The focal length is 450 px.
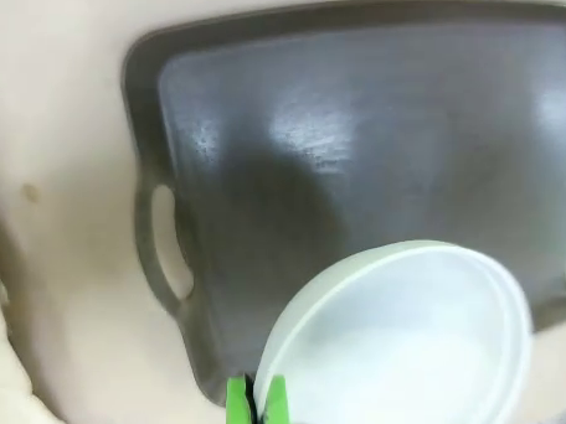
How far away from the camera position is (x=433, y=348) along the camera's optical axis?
0.171 metres

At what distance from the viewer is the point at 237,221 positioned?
320mm

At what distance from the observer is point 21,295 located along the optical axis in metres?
0.313

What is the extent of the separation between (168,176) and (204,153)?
1.16 inches

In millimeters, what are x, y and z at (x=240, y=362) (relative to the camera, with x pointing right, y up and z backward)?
(-34, -122, -350)

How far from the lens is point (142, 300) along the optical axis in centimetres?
32.9

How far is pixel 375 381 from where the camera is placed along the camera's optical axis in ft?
0.572

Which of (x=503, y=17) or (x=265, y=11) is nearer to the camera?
(x=265, y=11)

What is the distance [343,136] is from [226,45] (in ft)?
0.335

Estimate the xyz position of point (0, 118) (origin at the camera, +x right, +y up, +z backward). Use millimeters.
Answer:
(-203, 72, -278)

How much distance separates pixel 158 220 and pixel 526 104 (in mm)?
304

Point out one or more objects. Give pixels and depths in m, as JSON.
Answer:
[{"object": "tray", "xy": [370, 145], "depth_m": 0.317}, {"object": "bowl", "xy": [407, 362], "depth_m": 0.173}]

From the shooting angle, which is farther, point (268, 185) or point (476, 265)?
point (268, 185)

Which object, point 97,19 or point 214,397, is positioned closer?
point 97,19

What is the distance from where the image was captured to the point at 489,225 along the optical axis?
0.349 m

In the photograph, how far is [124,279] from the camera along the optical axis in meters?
0.323

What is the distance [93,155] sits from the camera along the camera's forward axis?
0.296m

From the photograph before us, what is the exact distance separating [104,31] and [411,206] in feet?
0.838
